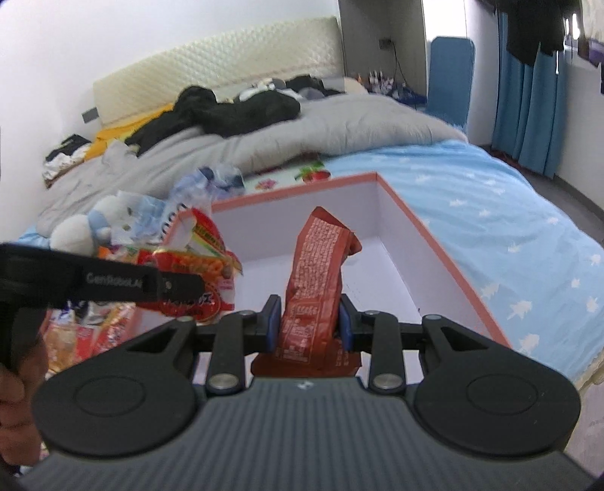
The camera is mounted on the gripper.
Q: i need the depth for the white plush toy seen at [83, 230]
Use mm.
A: 477 millimeters
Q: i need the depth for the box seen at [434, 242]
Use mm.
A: 253 millimeters
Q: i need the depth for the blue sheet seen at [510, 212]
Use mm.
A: 451 millimeters
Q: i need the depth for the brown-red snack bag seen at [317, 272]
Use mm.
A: 129 millimeters
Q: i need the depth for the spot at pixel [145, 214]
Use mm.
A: 574 millimeters
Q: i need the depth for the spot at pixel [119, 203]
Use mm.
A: 548 millimeters
